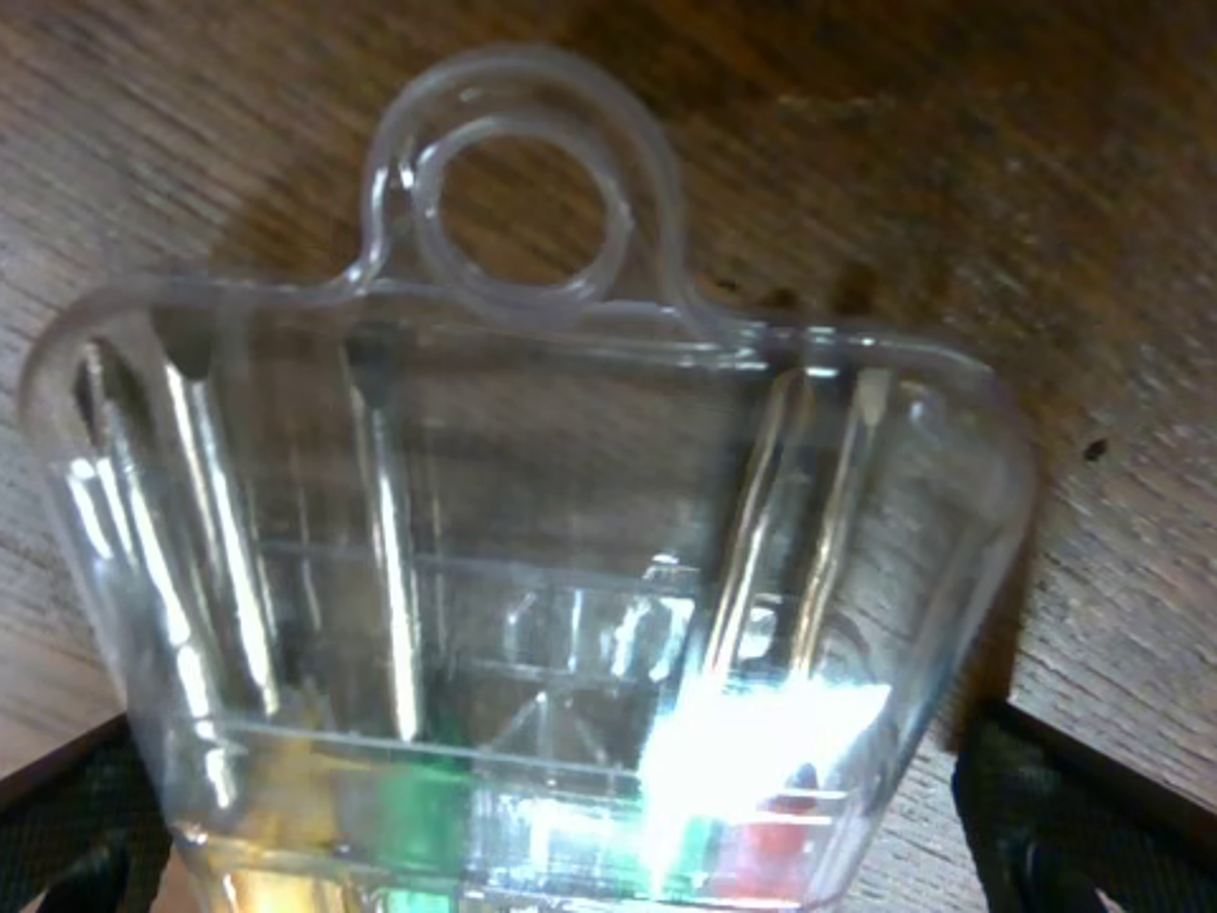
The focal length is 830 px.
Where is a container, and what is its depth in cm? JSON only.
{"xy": [541, 549], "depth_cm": 8.2}
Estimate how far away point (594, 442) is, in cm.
7.6
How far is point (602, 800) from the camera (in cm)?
9.1
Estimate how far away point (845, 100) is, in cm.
5.9
